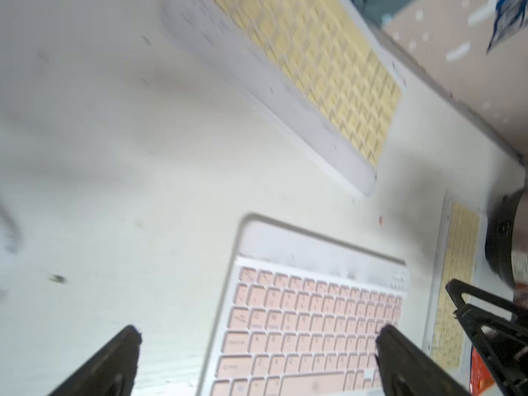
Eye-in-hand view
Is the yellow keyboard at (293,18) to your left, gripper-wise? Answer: Nope
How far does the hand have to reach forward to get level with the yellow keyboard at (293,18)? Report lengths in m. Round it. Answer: About 0.19 m
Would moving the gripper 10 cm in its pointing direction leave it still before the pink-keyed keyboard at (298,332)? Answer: Nope
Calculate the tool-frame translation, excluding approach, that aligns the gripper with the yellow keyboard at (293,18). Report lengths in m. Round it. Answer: 0.03 m to the right, 0.12 m up
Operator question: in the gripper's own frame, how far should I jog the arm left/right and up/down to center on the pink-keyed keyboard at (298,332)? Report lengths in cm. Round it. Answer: 4 cm to the right, 12 cm down
